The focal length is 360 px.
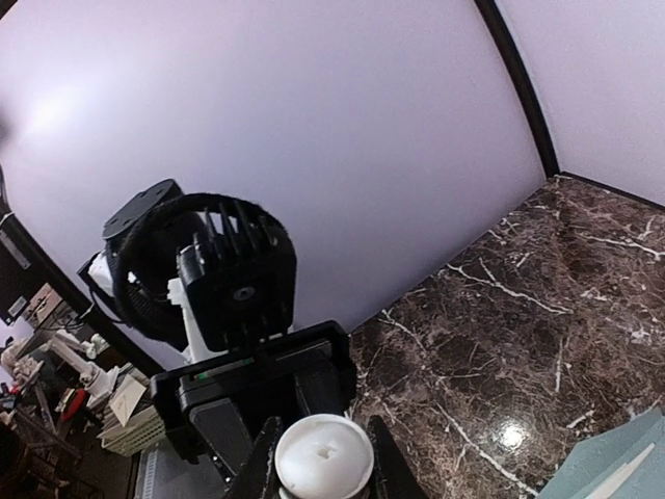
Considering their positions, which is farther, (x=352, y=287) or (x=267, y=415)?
(x=352, y=287)

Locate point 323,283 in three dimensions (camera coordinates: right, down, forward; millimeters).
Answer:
(1, 65, 699)

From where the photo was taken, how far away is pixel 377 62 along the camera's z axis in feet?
1.86

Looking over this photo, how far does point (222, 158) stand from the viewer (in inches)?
22.59

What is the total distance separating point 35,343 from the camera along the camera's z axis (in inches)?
30.49

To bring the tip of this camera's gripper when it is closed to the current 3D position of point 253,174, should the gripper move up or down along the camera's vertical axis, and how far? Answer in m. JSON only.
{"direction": "up", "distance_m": 0.182}

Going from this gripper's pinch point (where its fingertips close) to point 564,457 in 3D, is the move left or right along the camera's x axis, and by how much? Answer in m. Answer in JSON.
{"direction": "right", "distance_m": 0.280}

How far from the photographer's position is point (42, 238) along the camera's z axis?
0.54 metres

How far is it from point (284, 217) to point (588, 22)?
2.111ft

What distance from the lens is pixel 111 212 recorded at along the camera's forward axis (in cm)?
56.2

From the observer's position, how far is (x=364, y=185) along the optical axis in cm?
64.4

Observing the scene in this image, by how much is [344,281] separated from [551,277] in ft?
1.28

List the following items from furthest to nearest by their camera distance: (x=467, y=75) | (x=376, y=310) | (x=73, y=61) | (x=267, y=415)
(x=376, y=310)
(x=467, y=75)
(x=73, y=61)
(x=267, y=415)

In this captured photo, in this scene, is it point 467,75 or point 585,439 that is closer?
point 585,439

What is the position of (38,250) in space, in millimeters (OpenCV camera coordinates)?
(-553, 0, 542)

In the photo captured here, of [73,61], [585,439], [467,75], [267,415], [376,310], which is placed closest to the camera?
[267,415]

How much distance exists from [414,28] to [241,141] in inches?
14.95

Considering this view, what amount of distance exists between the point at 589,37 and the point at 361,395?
72.8cm

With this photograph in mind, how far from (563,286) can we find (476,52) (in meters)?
0.48

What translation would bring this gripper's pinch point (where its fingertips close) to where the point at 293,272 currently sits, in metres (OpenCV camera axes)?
(-0.010, -0.044, 0.023)

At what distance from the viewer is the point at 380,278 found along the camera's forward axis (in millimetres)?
722

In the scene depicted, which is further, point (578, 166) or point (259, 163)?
point (578, 166)

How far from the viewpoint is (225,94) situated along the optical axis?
536 mm

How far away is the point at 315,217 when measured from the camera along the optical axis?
64.8 centimetres

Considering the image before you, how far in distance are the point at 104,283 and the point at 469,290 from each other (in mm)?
581

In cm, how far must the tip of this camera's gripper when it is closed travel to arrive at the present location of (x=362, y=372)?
54.2

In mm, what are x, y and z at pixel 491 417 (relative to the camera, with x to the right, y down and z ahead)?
(225, 222, 401)
